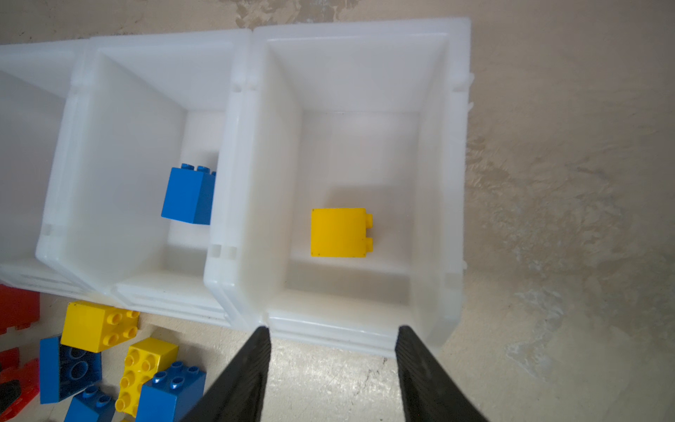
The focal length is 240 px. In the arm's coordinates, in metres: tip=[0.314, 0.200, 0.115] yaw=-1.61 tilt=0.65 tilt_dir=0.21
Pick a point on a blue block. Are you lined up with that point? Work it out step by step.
Blue block: pixel (172, 393)
Going straight down, the gripper lands at: (352, 298)
Offset right in the image ~ -0.135 m
Offset up in the image ~ -0.065 m
Image right, in the arm's axes = (cos(yaw), sin(yaw)) = (cos(-1.61), sin(-1.61)) = (-0.039, -0.999)
Image up, in the arm's axes = (-sin(yaw), cos(yaw)) = (0.999, -0.039)
Move = offset right * image right + offset up * image up = -0.135 * (-0.039, -0.999) + (-0.065) * (0.999, -0.039) = (-0.060, 0.137) m
New position = tip + move = (0.314, 0.200) + (-0.060, 0.137) = (0.254, 0.337) m
Distance to move = sqrt((-0.060)**2 + 0.137**2) = 0.150 m
Lined up (within 0.02 m)? 0.150 >= 0.02, so no
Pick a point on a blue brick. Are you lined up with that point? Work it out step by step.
Blue brick: pixel (188, 199)
Going straight down, the gripper lands at: (352, 298)
Offset right in the image ~ -0.124 m
Offset up in the image ~ 0.070 m
Image right, in the arm's axes = (cos(yaw), sin(yaw)) = (cos(-1.61), sin(-1.61)) = (-0.039, -0.999)
Image up, in the arm's axes = (-sin(yaw), cos(yaw)) = (0.999, -0.039)
Move = offset right * image right + offset up * image up = -0.124 * (-0.039, -0.999) + 0.070 * (0.999, -0.039) = (0.075, 0.121) m
New position = tip + move = (0.314, 0.200) + (0.075, 0.121) = (0.389, 0.321) m
Distance to move = sqrt(0.075**2 + 0.121**2) = 0.142 m
Lined up (within 0.02 m)? 0.142 >= 0.02, so no
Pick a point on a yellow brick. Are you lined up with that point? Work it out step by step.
Yellow brick: pixel (99, 326)
Going straight down, the gripper lands at: (352, 298)
Offset right in the image ~ -0.205 m
Offset up in the image ~ -0.023 m
Image right, in the arm's axes = (cos(yaw), sin(yaw)) = (cos(-1.61), sin(-1.61)) = (-0.039, -0.999)
Image up, in the arm's axes = (-sin(yaw), cos(yaw)) = (0.999, -0.039)
Move = offset right * image right + offset up * image up = -0.205 * (-0.039, -0.999) + (-0.023) * (0.999, -0.039) = (-0.015, 0.206) m
New position = tip + move = (0.314, 0.200) + (-0.015, 0.206) = (0.299, 0.406) m
Distance to move = sqrt((-0.015)**2 + 0.206**2) = 0.207 m
Lined up (within 0.02 m)? 0.207 >= 0.02, so no
